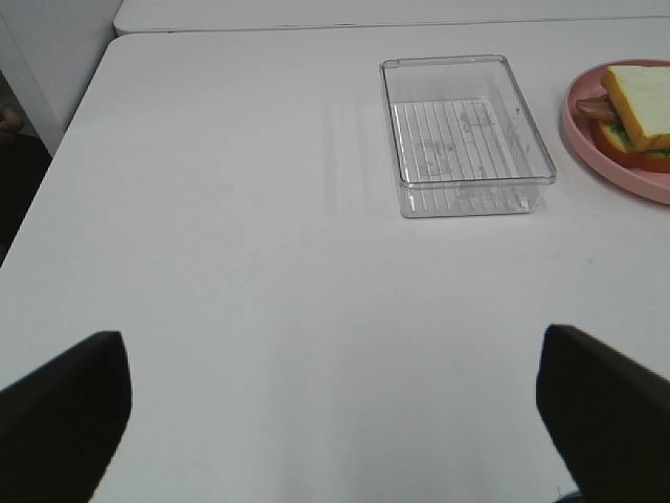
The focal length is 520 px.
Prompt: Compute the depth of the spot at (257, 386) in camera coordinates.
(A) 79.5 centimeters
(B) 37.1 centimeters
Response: (B)

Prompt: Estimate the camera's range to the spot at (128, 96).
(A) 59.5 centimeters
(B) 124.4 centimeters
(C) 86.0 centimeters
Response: (A)

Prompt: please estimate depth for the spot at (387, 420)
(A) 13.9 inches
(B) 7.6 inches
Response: (A)

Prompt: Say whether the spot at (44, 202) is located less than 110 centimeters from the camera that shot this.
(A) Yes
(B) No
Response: (A)

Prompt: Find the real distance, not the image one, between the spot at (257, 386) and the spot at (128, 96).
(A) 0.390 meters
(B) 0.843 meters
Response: (A)

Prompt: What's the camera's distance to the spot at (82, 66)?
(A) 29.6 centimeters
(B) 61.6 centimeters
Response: (B)

